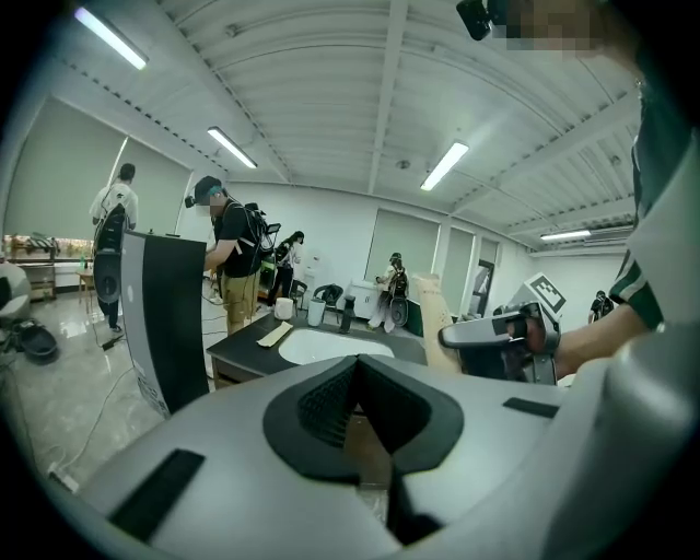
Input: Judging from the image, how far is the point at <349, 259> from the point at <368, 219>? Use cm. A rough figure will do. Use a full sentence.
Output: As the crow flies, the point at <349, 259> to the point at <368, 219> is 100 centimeters.
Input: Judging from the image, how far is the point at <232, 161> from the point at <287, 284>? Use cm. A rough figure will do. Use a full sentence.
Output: As the crow flies, the point at <232, 161> to the point at <287, 284> is 318 centimeters.
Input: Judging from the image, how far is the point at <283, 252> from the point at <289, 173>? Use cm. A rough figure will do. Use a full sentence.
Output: As the crow flies, the point at <283, 252> to the point at <289, 173> is 200 centimeters.
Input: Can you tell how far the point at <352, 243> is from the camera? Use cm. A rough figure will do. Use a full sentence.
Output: The distance from the camera to the point at <352, 243> is 356 centimeters.
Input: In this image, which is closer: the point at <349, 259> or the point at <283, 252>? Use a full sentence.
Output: When the point at <349, 259> and the point at <283, 252> are compared by distance to the camera, the closer is the point at <283, 252>.
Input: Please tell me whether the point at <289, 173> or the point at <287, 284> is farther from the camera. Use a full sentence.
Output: Between the point at <289, 173> and the point at <287, 284>, the one lying at greater depth is the point at <289, 173>.
